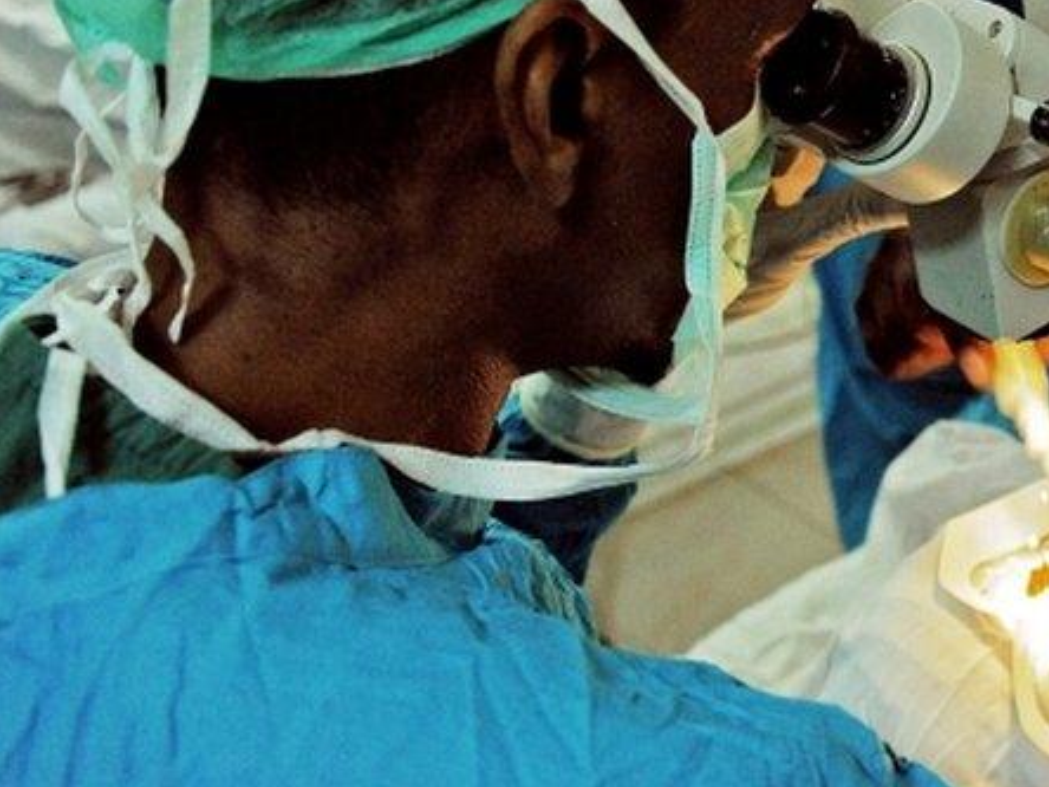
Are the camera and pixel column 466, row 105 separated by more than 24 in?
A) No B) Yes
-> B
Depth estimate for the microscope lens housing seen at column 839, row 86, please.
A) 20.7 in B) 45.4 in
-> B
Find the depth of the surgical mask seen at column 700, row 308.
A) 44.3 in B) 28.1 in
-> A
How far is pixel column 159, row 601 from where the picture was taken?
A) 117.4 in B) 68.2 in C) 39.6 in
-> C
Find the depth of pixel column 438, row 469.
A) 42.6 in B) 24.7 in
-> A
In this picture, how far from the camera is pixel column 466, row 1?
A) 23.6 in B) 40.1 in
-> B
